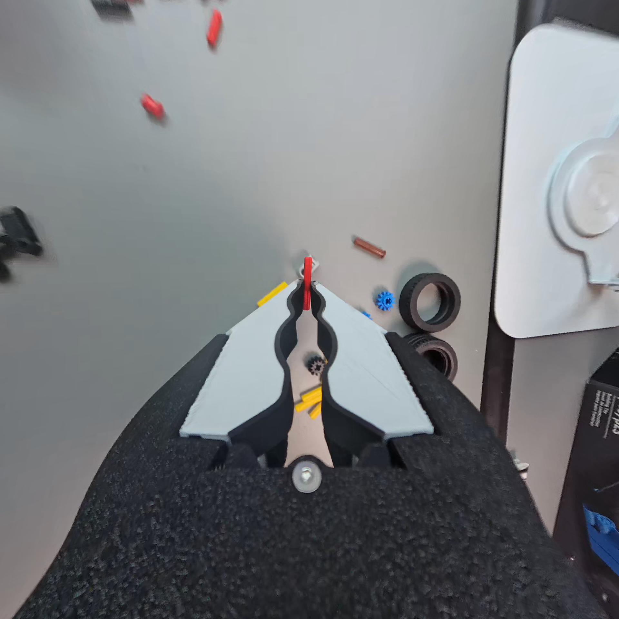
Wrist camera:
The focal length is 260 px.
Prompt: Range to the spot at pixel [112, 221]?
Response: 0.146 m

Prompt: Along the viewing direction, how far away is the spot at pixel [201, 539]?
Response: 0.043 m

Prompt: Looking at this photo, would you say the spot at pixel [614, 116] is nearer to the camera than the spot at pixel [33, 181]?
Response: no

